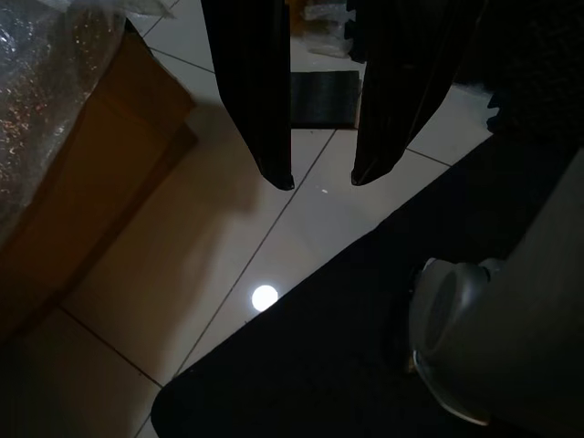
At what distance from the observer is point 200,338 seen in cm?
64.7

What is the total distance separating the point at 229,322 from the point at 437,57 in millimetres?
629

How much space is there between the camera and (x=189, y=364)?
63.6 centimetres

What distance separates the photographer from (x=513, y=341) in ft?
0.46

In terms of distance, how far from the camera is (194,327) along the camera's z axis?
655 mm

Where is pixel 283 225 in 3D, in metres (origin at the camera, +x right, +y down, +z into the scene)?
(-0.018, 0.021, 0.689)

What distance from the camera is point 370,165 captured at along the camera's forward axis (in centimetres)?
9.7

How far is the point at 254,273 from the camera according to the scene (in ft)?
2.19

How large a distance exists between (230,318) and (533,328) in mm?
568

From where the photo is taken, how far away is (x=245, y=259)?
681mm

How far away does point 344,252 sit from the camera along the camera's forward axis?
0.64 meters

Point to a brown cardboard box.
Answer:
[101,173]

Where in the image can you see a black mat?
[347,364]

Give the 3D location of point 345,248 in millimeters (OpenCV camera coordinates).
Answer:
(91, 59, 643)
